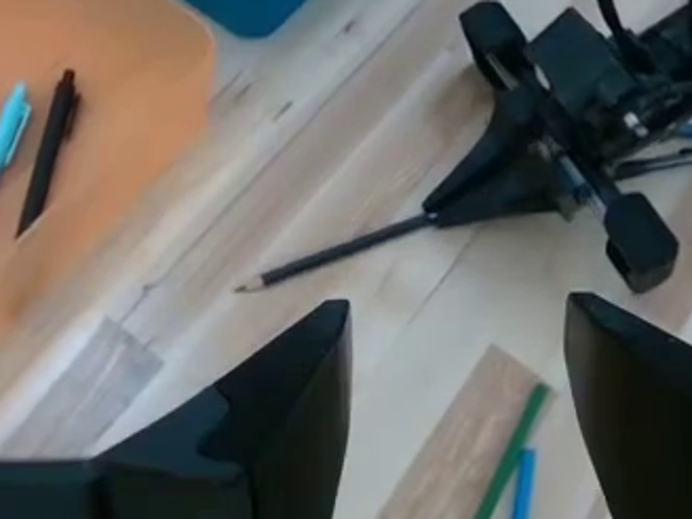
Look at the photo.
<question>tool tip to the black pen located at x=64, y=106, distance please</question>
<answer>The black pen located at x=64, y=106 sits 349 mm from the gripper's fingertips.</answer>
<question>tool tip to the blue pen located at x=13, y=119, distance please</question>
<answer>The blue pen located at x=13, y=119 sits 355 mm from the gripper's fingertips.</answer>
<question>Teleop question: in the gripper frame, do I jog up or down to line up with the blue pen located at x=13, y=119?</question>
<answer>In the gripper's own frame, the vertical direction toward the blue pen located at x=13, y=119 is down.</answer>
